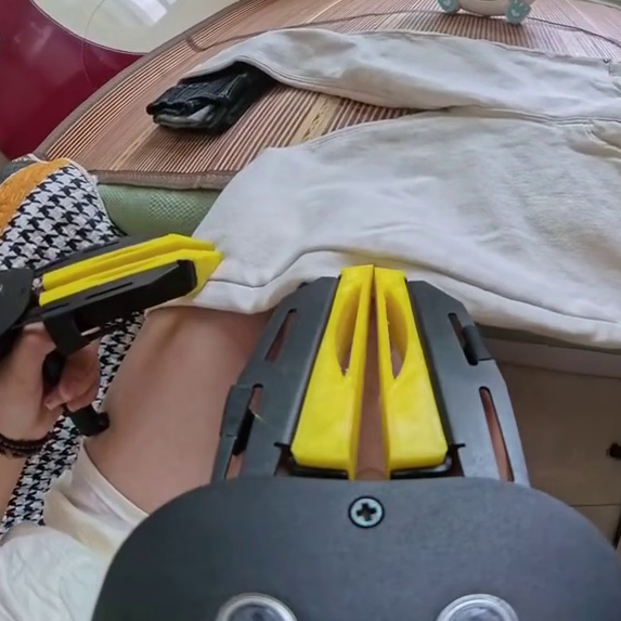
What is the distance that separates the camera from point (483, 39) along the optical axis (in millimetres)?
437

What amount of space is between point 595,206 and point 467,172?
0.161 m

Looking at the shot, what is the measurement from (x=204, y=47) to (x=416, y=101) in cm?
120.6

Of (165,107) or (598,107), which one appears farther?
(165,107)

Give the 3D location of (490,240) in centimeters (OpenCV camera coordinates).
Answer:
(18.1, -7.0, 26.4)

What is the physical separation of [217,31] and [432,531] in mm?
1724

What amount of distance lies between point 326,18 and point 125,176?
828mm

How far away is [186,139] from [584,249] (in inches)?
28.57

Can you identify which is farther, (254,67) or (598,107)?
(254,67)

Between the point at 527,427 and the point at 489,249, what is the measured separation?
25.57 inches

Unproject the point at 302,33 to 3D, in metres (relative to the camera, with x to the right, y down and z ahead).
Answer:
(-0.051, -0.577, 0.482)

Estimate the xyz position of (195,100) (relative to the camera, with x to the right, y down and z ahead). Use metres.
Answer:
(-0.257, -0.412, 0.515)

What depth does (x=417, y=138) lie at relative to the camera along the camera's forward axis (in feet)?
1.153

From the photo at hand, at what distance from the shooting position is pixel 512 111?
0.307 metres

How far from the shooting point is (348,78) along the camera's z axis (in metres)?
0.423

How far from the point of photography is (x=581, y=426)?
56.5 centimetres

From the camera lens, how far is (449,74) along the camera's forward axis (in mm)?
368

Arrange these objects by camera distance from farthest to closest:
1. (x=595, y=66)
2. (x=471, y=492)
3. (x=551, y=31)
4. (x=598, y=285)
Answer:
(x=551, y=31) > (x=595, y=66) > (x=598, y=285) > (x=471, y=492)

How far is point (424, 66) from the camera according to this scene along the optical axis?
0.395 metres

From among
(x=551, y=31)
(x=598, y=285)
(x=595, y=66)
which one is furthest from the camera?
(x=551, y=31)

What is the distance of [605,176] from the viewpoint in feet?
0.718

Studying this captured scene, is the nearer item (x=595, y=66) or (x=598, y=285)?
(x=598, y=285)

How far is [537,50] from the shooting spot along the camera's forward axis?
1.201ft
